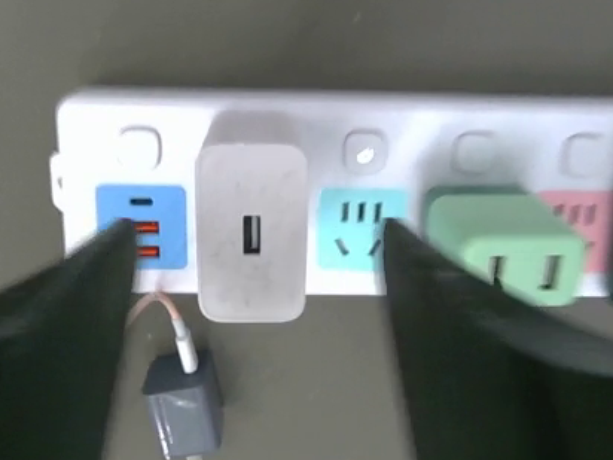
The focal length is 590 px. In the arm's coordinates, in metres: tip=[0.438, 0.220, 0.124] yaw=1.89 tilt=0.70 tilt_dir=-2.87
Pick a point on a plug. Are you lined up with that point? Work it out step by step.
Plug: at (253, 183)
Going straight down, the gripper lands at: (257, 213)
Error right in the picture ≈ -0.001 m
Error up in the picture ≈ 0.009 m
Picture right, in the arm's axes = (cos(yaw), sin(yaw)) = (cos(1.89), sin(1.89)) = (-0.314, 0.949)
Picture up, in the arm's axes = (-sin(yaw), cos(yaw)) = (-0.949, -0.314)
Move = error right · picture right + error up · picture up = -0.001 · (-0.314, 0.949) + 0.009 · (-0.949, -0.314) = (-0.008, -0.004) m
Goal = tip + move = (0.438, 0.220) + (-0.008, -0.004) = (0.430, 0.216) m
Length of the move = √((-0.008)² + (-0.004)²) = 0.009 m
Lined up (within 0.02 m)? 0.009 < 0.02, so yes
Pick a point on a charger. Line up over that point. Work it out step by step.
Charger: at (253, 237)
Going straight down, the gripper lands at: (257, 213)
Error right in the picture ≈ -0.001 m
Error up in the picture ≈ -0.007 m
Picture right, in the arm's axes = (cos(yaw), sin(yaw)) = (cos(1.89), sin(1.89)) = (-0.314, 0.949)
Picture up, in the arm's axes = (-sin(yaw), cos(yaw)) = (-0.949, -0.314)
Move = error right · picture right + error up · picture up = -0.001 · (-0.314, 0.949) + (-0.007) · (-0.949, -0.314) = (0.007, 0.001) m
Goal = tip + move = (0.438, 0.220) + (0.007, 0.001) = (0.445, 0.221) m
Length of the move = √(0.007² + 0.001²) = 0.007 m
Already lined up (within 0.02 m)? 0.007 < 0.02, so yes
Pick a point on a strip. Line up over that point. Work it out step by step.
Strip: at (467, 122)
Going straight down, the gripper lands at: (257, 213)
Error right in the picture ≈ 0.079 m
Error up in the picture ≈ 0.020 m
Picture right, in the arm's axes = (cos(yaw), sin(yaw)) = (cos(1.89), sin(1.89)) = (-0.314, 0.949)
Picture up, in the arm's axes = (-sin(yaw), cos(yaw)) = (-0.949, -0.314)
Move = error right · picture right + error up · picture up = 0.079 · (-0.314, 0.949) + 0.020 · (-0.949, -0.314) = (-0.044, 0.069) m
Goal = tip + move = (0.438, 0.220) + (-0.044, 0.069) = (0.394, 0.289) m
Length of the move = √((-0.044)² + 0.069²) = 0.082 m
Already lined up (within 0.02 m)? 0.082 ≥ 0.02, so no
